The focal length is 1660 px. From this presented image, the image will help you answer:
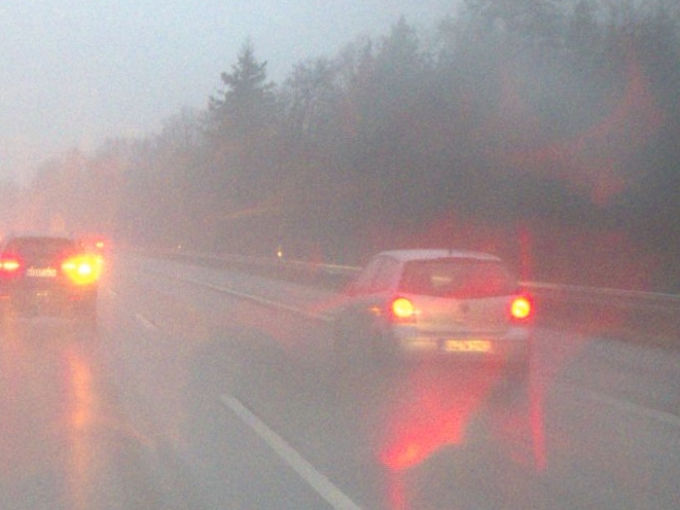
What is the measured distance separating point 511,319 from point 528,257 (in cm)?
61

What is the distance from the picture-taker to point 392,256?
1651 cm

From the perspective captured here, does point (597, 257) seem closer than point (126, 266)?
Yes

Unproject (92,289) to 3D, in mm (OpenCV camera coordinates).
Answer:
(-3847, 515, 25691)

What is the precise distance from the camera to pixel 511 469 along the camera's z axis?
16534 mm

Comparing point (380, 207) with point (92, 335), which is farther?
point (92, 335)

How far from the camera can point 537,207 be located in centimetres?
1658

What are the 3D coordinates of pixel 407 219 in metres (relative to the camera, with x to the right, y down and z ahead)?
(0.66, -0.33, 16.63)

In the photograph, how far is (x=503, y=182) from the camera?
54.8 feet

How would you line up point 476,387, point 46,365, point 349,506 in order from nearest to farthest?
point 349,506
point 476,387
point 46,365

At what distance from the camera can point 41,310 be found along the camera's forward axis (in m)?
25.5

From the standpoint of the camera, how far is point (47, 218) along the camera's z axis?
25.5 metres

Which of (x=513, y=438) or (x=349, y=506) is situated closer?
(x=349, y=506)

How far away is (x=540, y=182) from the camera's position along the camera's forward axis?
1670 centimetres

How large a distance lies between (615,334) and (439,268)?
5.79 ft

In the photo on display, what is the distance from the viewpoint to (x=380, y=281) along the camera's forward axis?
54.4 feet

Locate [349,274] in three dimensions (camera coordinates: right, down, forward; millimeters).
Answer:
(80, 180, 16526)

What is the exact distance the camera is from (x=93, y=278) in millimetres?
25666

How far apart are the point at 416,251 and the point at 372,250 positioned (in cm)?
41

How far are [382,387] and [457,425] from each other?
795mm

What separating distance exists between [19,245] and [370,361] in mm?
10440

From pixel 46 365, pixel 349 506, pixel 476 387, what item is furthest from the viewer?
pixel 46 365

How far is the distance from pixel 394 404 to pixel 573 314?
6.50ft
